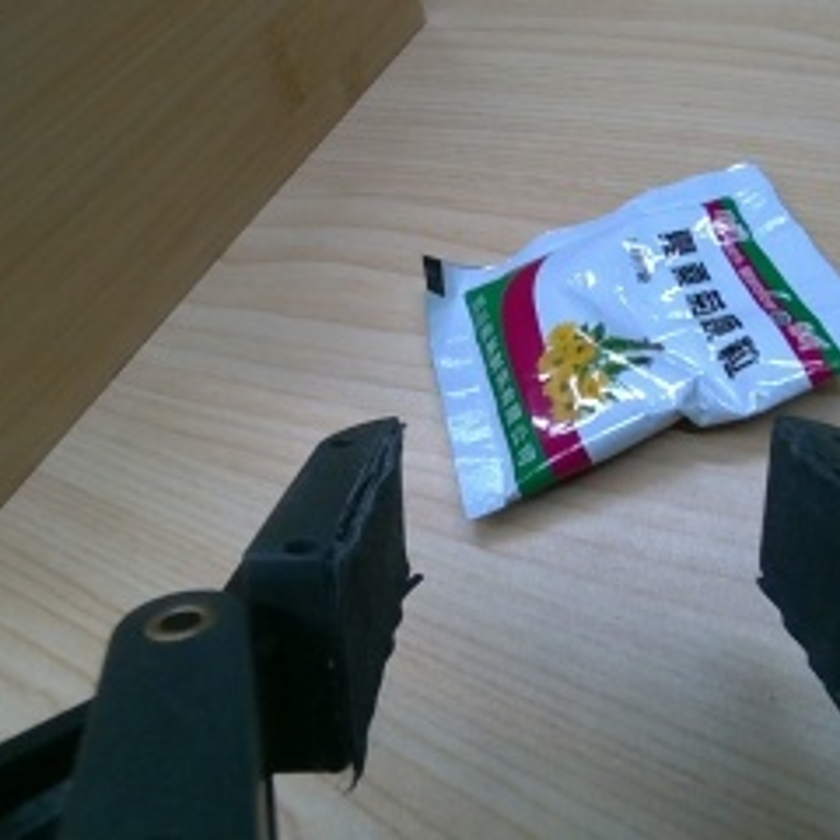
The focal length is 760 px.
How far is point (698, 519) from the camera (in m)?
0.134
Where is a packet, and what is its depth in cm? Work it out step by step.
Position in the image: (666, 313)
Opposite edges: (443, 390), (835, 272)
Size in the image = √((835 - 443)² + (390 - 272)²) = 409 px
Physical size ≈ 8.0 cm
Depth = focal length · physical size / size in the image = 760 · 8.0 / 409 = 14.9 cm
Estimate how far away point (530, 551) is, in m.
0.136
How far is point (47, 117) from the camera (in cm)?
15.3
